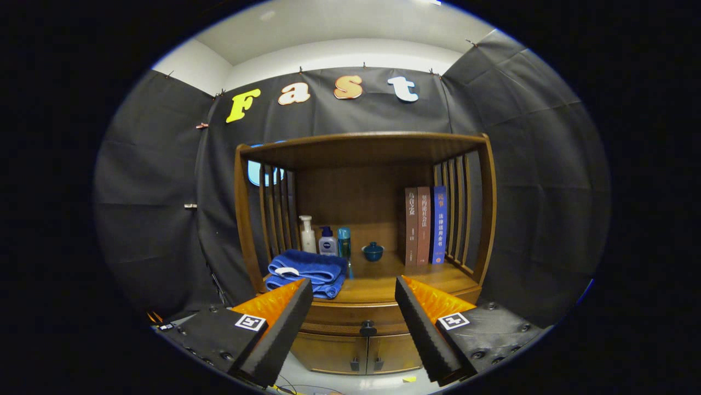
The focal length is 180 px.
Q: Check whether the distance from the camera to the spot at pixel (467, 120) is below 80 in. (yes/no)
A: yes
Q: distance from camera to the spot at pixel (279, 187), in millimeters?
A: 533 mm
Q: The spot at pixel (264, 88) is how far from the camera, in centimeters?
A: 105.5 cm
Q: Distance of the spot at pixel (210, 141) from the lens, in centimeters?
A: 95.8 cm
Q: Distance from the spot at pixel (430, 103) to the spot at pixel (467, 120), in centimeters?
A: 31.9 cm
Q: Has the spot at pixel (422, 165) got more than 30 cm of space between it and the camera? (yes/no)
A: yes
